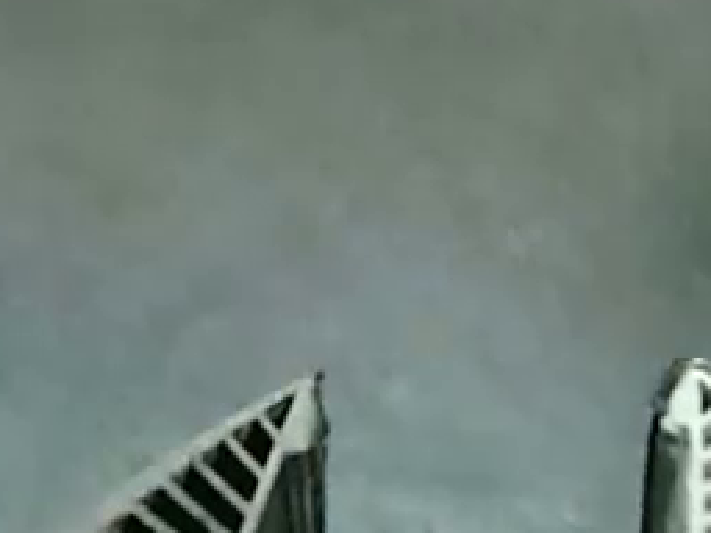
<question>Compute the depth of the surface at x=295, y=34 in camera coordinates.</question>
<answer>Roughly 18.7 in.</answer>
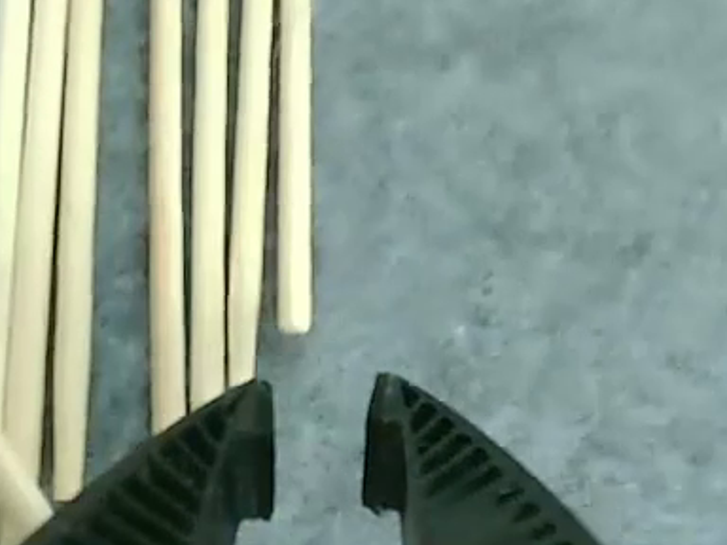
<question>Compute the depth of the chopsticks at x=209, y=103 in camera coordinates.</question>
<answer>Roughly 5.7 in.</answer>
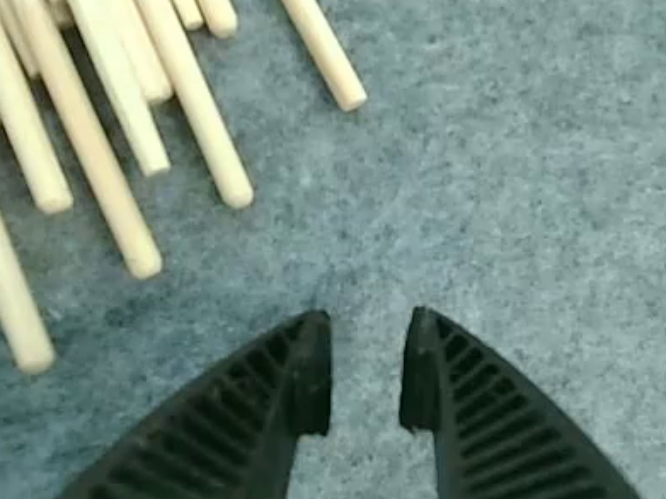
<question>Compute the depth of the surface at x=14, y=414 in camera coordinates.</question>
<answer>Roughly 5.1 in.</answer>
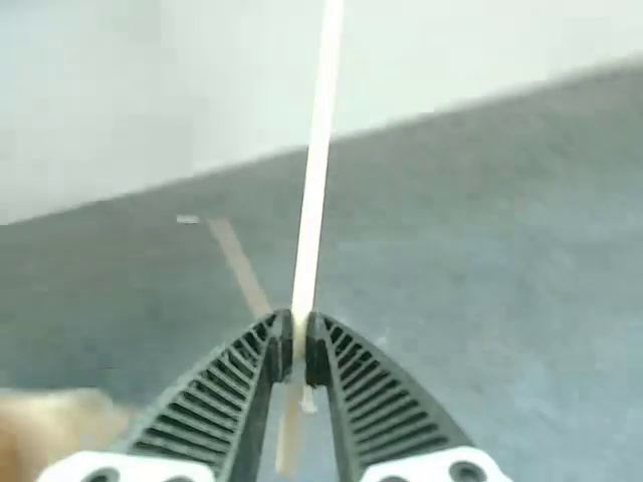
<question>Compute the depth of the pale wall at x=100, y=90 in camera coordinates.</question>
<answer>Roughly 17.1 in.</answer>
